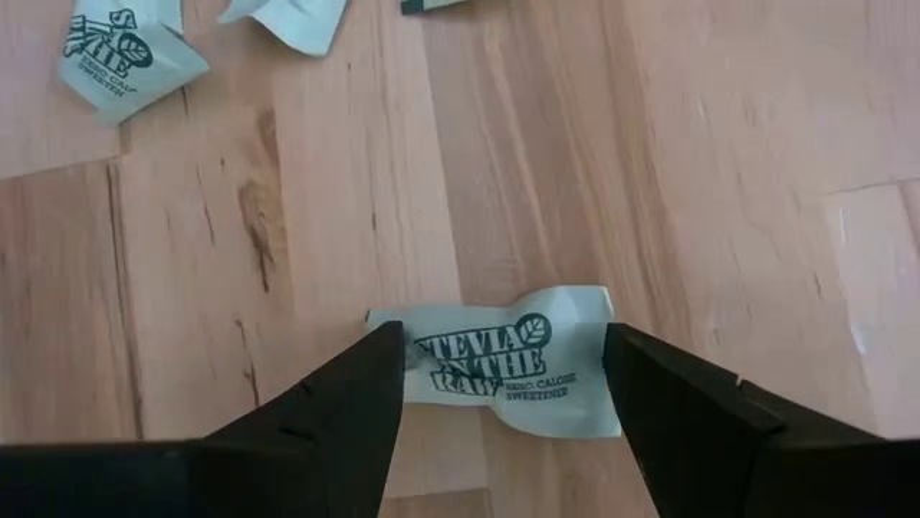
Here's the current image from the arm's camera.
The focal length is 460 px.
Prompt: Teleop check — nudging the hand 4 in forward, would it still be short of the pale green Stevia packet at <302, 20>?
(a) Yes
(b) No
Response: b

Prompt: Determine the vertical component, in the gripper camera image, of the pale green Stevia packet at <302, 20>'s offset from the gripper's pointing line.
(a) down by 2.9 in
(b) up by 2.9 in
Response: b

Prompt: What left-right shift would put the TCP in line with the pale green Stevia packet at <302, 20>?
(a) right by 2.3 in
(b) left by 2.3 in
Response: b

